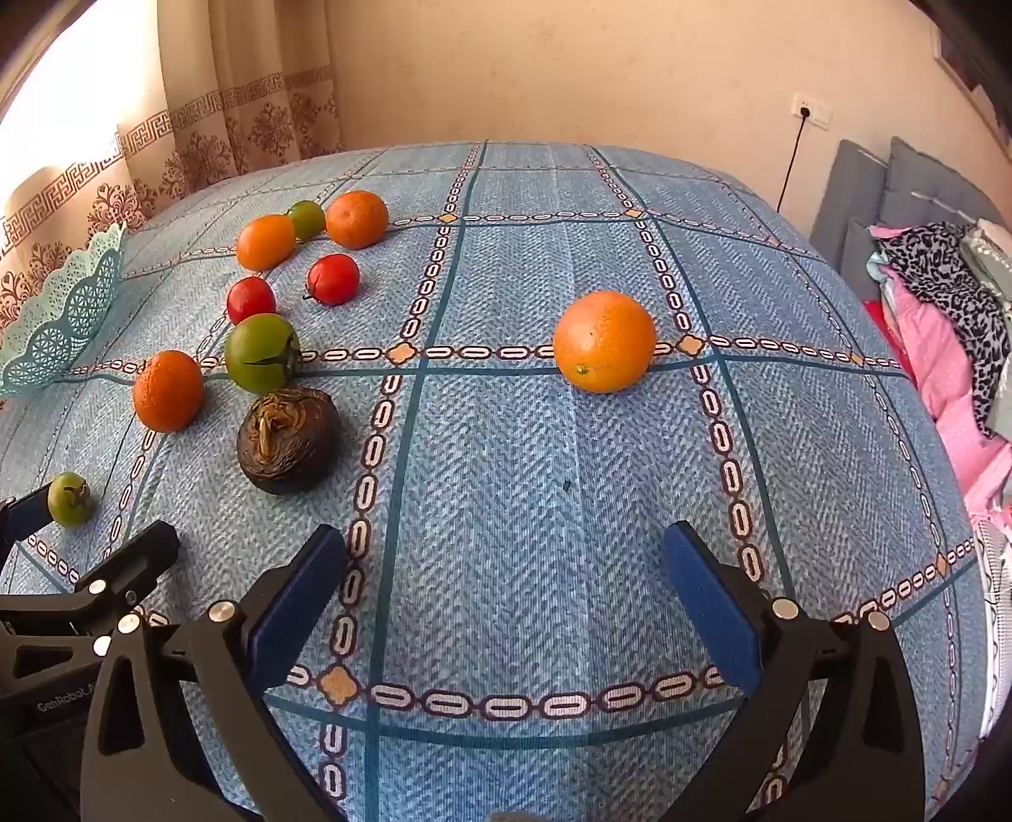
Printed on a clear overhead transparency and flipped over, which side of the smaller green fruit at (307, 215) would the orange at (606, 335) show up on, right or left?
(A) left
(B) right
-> (A)
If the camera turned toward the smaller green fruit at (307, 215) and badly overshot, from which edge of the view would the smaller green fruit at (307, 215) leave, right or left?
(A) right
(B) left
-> (A)
